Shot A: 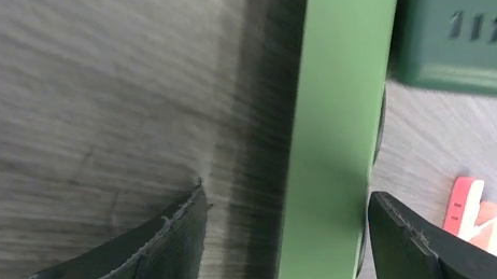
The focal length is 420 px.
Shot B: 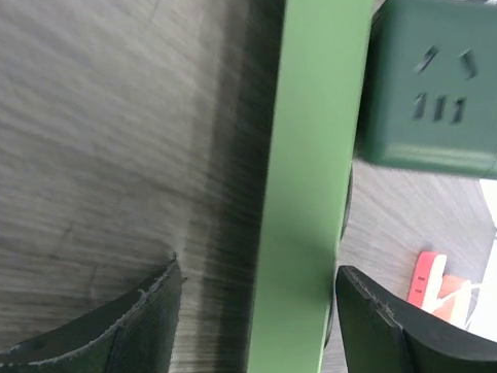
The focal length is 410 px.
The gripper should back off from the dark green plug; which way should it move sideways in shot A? left
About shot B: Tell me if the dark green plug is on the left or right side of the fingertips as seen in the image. right
